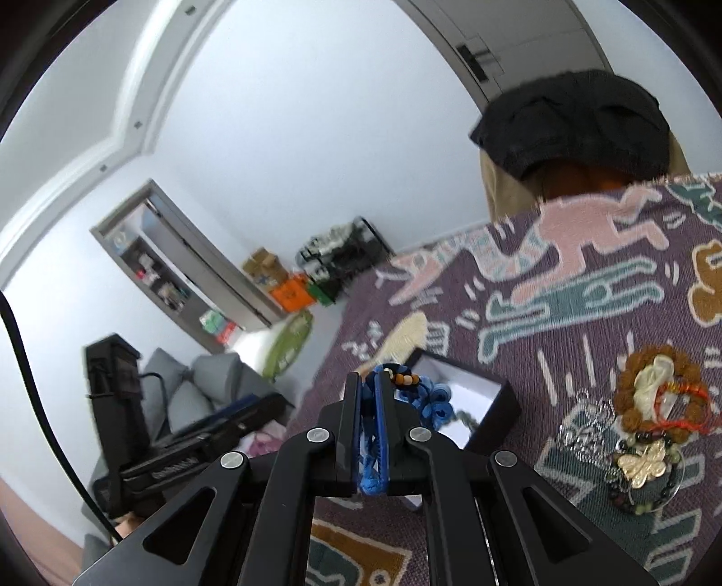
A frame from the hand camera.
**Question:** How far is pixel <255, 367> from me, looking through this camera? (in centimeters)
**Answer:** 247.3 cm.

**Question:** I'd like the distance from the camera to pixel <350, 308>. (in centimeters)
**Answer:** 49.3 cm.

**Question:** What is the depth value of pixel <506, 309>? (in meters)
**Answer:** 0.288 m.

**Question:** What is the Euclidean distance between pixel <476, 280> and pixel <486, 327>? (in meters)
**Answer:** 0.088 m.

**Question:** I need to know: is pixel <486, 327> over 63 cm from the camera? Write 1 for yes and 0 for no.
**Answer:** 0

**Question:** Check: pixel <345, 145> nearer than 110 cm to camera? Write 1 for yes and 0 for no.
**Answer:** 0

